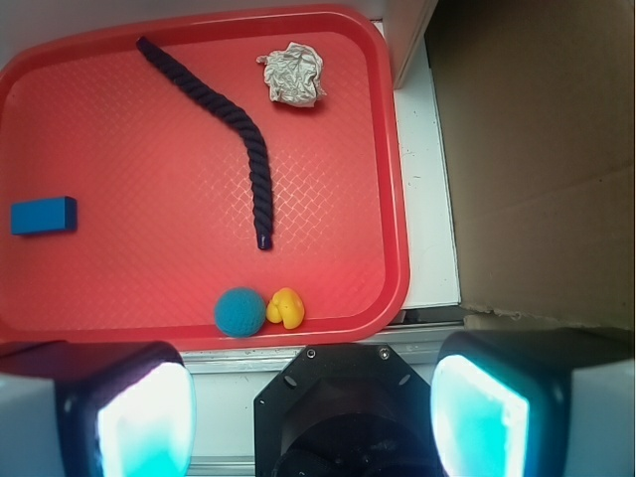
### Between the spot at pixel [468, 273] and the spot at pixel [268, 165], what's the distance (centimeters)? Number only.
21

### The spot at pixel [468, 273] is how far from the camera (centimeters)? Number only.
28

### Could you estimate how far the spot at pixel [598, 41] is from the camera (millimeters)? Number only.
123

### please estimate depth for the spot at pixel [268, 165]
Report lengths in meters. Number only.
0.32

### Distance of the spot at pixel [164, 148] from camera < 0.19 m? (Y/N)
N

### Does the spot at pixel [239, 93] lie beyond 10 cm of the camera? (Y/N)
Y

